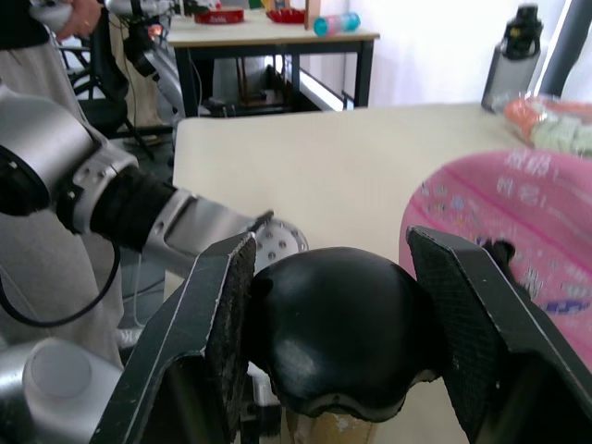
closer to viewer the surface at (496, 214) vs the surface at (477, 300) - The surface at (477, 300)
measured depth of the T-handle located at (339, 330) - 0.070 metres
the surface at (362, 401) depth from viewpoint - 0.064 metres
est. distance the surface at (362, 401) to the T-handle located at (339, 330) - 0.013 metres
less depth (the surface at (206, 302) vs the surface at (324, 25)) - The surface at (206, 302)
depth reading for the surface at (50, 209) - 0.253 metres
